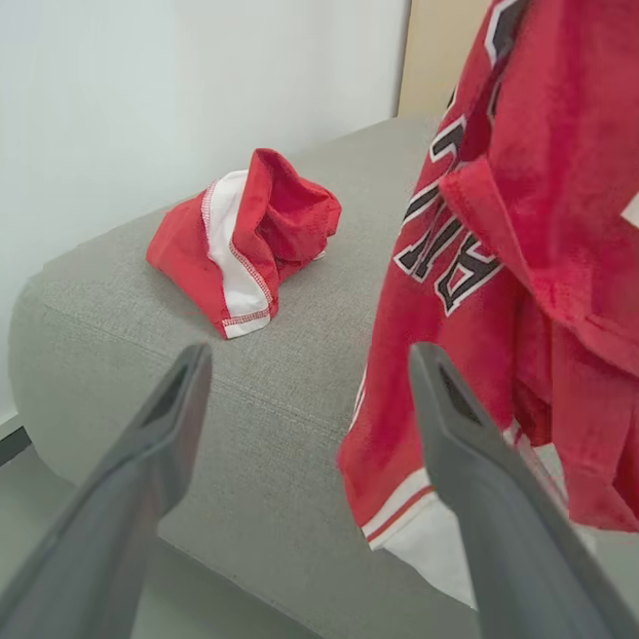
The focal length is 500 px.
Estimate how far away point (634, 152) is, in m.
0.191
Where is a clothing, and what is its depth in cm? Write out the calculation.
Pixel: (239, 236)
Edges: (189, 296), (306, 179)
Apparent size = sqrt((306 - 189)^2 + (296 - 179)^2) = 165 px
True size: about 14.2 cm
Depth = focal length * true size / apparent size = 500 * 14.2 / 165 = 43.0 cm
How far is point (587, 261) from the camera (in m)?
0.210
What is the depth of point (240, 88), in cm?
87.9
